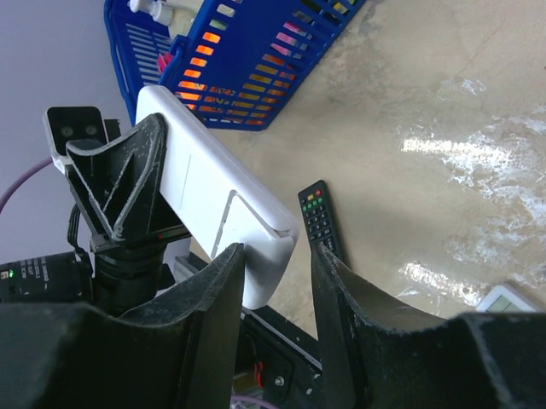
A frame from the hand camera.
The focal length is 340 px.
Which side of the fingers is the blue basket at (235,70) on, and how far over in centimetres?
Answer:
left 5.3 cm
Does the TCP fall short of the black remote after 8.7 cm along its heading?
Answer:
yep
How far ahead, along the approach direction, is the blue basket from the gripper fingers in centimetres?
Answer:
31.5 cm
